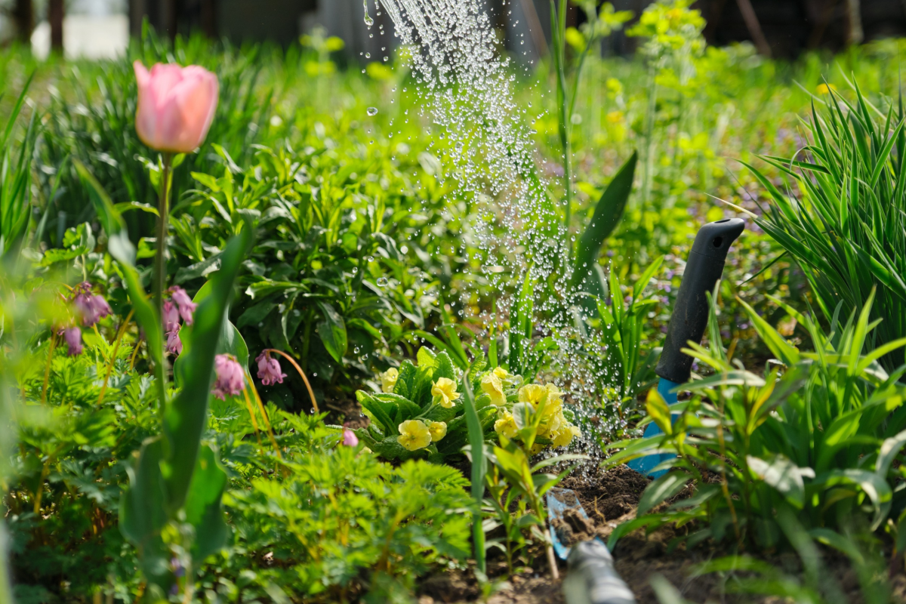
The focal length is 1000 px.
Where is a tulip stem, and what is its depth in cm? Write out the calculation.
Pixel: (161, 266)
Opposite edges: (159, 411), (164, 152)
Size in pixels = √((164 - 159)² + (411 - 152)²) = 259 px
Real size ≈ 16.1 cm
Distance from the camera = focal length · real size / size in pixels = 1000 · 16.1 / 259 = 62.2 cm
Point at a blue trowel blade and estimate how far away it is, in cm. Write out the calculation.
Pixel: (655, 431)
Opposite edges: (646, 473), (670, 380)
Size in pixels = √((670 - 646)² + (473 - 380)²) = 96 px
Real size ≈ 8.3 cm
Distance from the camera = focal length · real size / size in pixels = 1000 · 8.3 / 96 = 86.5 cm
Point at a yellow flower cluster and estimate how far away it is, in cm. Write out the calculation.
Pixel: (548, 416)
Opposite edges: (482, 385), (580, 431)
Size in pixels = √((580 - 482)² + (431 - 385)²) = 108 px
Real size ≈ 9.1 cm
Distance from the camera = focal length · real size / size in pixels = 1000 · 9.1 / 108 = 84.3 cm
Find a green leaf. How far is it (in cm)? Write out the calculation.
Pixel: (199, 377)
Opposite edges: (167, 508), (245, 228)
Size in pixels = √((245 - 167)² + (508 - 228)²) = 291 px
Real size ≈ 18.0 cm
Distance from the camera = focal length · real size / size in pixels = 1000 · 18.0 / 291 = 61.9 cm
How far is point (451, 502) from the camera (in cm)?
68.6
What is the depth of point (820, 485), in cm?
66.0
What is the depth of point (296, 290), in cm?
97.5
